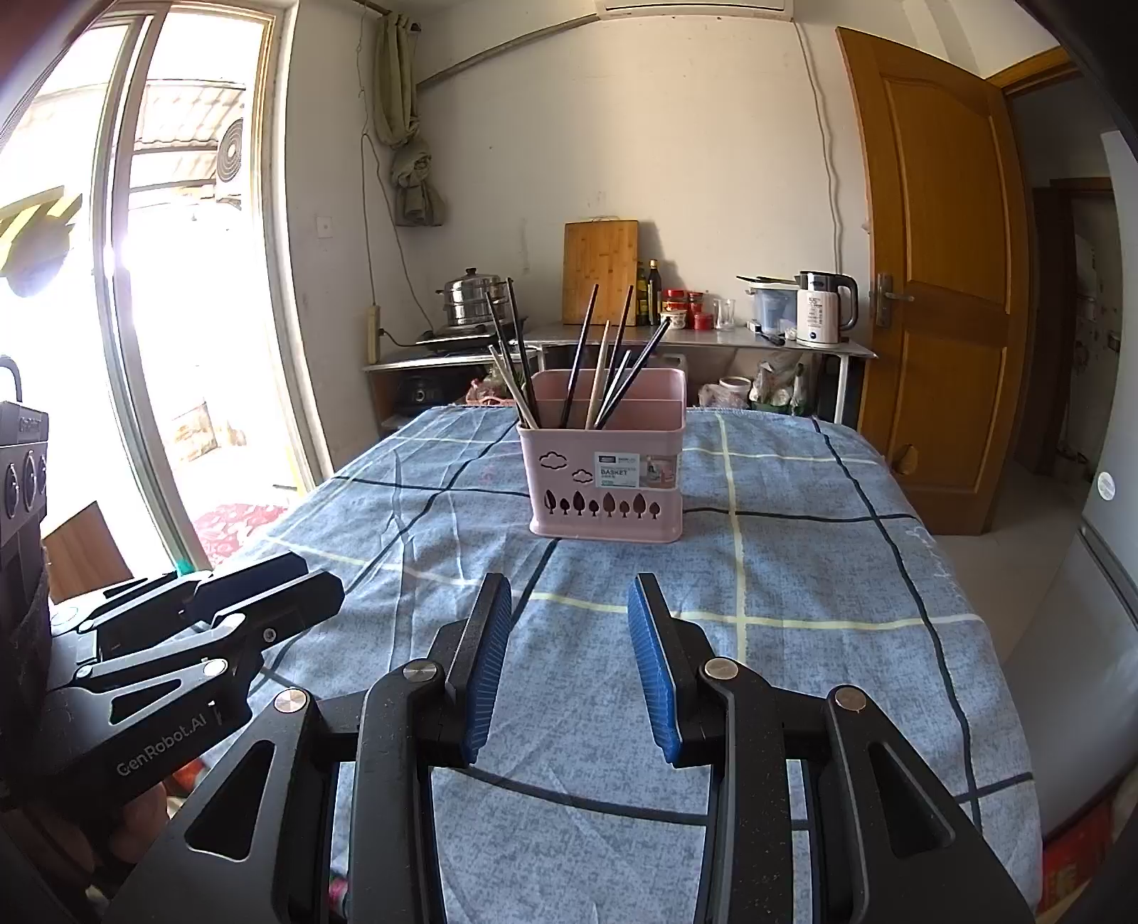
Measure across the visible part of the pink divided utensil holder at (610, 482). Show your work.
Real size ≈ 13.9 cm
Opposite edges: (523, 451), (680, 456)
Size in the image = √((680 − 523)² + (456 − 451)²) = 157 px
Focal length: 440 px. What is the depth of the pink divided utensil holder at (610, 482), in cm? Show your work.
Distance from the camera = focal length × real size ÷ size in the image = 440 × 13.9 ÷ 157 = 39.0 cm
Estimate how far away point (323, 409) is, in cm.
143.8
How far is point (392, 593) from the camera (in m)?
0.35
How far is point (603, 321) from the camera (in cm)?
167.2
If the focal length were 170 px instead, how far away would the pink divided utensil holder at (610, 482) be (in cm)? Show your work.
Distance from the camera = focal length × real size ÷ size in the image = 170 × 13.9 ÷ 157 = 15.1 cm
